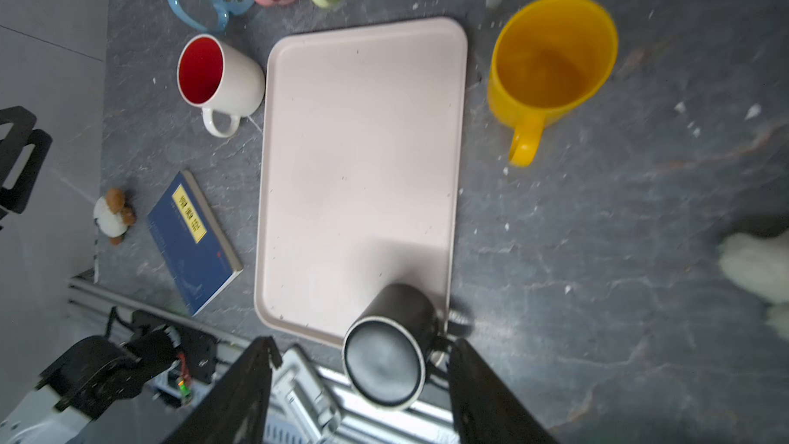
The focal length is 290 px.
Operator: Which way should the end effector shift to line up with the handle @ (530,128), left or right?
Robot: right
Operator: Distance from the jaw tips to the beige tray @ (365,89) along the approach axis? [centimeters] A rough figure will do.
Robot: about 33 centimeters
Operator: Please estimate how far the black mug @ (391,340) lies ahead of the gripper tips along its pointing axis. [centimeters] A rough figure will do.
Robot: about 11 centimeters
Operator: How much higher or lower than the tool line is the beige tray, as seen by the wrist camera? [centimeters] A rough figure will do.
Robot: 2 centimeters up
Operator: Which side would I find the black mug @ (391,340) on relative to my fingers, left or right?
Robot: right
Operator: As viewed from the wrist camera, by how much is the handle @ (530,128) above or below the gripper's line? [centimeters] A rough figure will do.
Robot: 2 centimeters up
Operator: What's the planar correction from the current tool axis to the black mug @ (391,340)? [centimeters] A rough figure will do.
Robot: 2 centimeters right and 15 centimeters down
